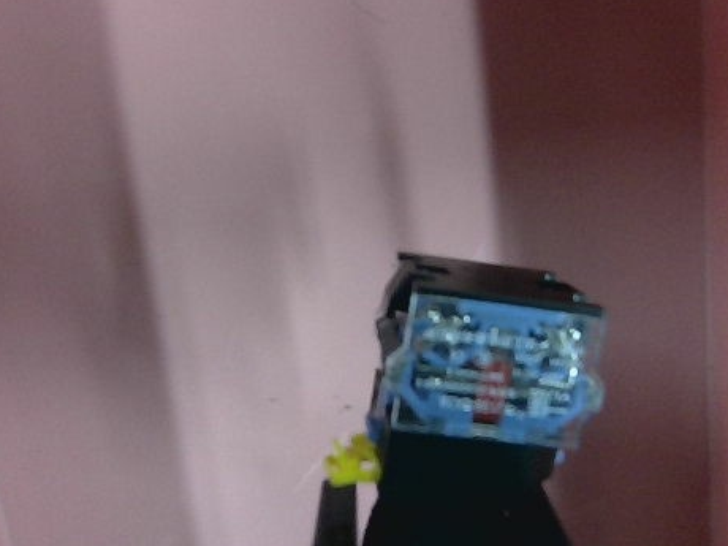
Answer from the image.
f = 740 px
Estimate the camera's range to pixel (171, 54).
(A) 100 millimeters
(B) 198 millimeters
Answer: (B) 198 millimeters
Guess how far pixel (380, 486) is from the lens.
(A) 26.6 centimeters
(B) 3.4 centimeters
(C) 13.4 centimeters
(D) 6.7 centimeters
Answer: (C) 13.4 centimeters
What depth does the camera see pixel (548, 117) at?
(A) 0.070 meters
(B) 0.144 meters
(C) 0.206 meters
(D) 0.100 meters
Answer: (C) 0.206 meters
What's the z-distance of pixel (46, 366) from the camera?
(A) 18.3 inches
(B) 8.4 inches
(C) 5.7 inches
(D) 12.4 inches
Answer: (B) 8.4 inches
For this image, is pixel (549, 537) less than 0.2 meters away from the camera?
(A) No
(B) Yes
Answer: (B) Yes
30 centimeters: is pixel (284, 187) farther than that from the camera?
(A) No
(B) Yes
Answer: (A) No
